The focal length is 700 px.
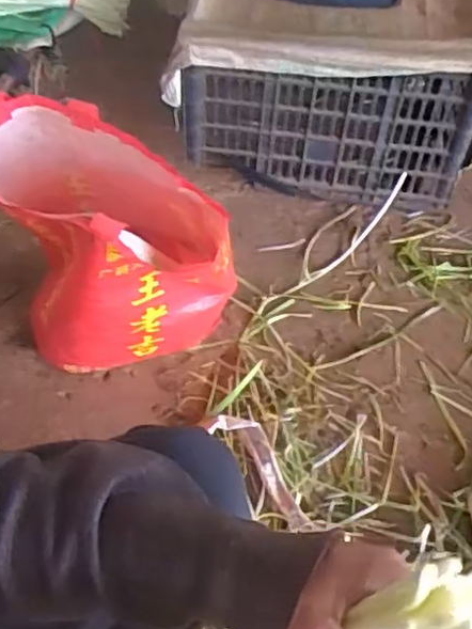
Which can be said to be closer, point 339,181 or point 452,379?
point 452,379

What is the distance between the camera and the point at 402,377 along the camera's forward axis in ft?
3.56

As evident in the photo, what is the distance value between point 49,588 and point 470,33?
3.545 ft

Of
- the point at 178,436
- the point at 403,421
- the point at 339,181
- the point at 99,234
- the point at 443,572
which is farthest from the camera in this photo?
the point at 339,181

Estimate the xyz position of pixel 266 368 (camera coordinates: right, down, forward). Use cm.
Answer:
(4.6, 8.3, 106.4)

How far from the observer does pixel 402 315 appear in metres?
1.17

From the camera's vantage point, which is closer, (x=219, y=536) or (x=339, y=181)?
(x=219, y=536)

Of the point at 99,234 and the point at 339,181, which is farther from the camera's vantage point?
the point at 339,181

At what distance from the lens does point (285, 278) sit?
1197 mm

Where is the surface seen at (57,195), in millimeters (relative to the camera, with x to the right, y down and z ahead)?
(-251, -166, 997)

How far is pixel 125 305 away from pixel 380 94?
582 mm

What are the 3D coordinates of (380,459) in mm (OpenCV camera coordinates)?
(204, 206, 985)

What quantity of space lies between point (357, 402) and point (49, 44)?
33.76 inches

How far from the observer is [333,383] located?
106.4 centimetres

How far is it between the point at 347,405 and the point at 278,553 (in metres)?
0.72

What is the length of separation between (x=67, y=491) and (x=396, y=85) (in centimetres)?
96.5

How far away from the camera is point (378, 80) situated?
114.6cm

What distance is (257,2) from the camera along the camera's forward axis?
122.9cm

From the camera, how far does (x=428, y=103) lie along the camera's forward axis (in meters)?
1.17

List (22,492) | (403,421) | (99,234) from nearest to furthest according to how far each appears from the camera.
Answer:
1. (22,492)
2. (99,234)
3. (403,421)

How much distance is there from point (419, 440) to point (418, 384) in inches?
4.07

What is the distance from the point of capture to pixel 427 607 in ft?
0.90

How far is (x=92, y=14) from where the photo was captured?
1352 millimetres
